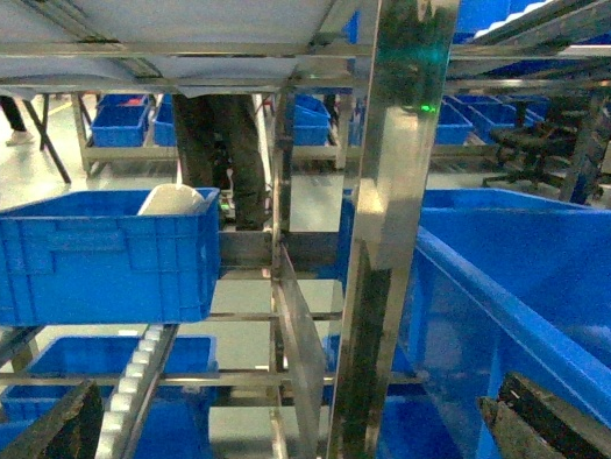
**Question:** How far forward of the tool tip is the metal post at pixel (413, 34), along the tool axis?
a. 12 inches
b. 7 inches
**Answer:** b.

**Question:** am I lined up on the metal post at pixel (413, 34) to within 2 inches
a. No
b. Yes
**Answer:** a.

